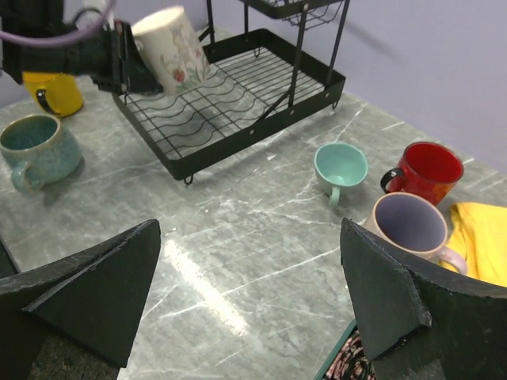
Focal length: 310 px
Prompt: After flipping this image so left swaps with right, is the yellow cloth seen at column 479, row 237 on the left or right? Answer in JSON.
Response: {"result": "left"}

Prompt: If the gripper swept sideways toward the beige mug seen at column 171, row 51, which of its sides, right or left, would the gripper reach last, as seen from the camera? Answer in JSON.
Response: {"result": "left"}

